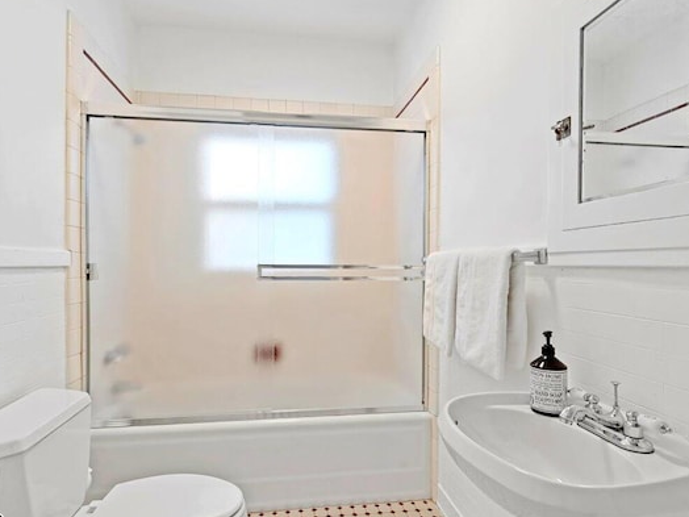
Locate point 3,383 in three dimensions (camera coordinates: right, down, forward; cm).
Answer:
(-105, 38, 136)

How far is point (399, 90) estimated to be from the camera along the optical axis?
2.95 m

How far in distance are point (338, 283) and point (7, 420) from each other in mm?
1384

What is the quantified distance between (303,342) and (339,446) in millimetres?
526

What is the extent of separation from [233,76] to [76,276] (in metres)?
1.64

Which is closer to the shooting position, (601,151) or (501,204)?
(601,151)

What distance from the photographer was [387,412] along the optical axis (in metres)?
2.27

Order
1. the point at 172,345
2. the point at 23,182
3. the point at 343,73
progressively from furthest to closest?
the point at 343,73 > the point at 172,345 > the point at 23,182

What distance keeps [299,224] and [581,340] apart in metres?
1.34

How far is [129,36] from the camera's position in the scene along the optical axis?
8.78 ft

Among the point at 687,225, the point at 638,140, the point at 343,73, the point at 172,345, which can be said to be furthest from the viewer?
the point at 343,73

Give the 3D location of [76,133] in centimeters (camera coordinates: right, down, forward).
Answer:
(-116, -54, 196)

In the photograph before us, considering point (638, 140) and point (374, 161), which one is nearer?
point (638, 140)

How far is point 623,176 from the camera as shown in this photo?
3.55ft

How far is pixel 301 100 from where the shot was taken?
9.91 ft

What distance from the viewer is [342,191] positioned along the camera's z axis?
2.23 m

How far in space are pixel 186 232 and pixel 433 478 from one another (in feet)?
5.50

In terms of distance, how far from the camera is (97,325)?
6.65 ft

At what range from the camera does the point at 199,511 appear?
137 cm

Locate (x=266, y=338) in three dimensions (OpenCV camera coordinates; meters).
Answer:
(-0.37, 0.38, 2.16)

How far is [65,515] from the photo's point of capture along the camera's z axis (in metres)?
1.30

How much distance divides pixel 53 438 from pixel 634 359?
152 cm

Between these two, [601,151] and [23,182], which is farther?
[23,182]
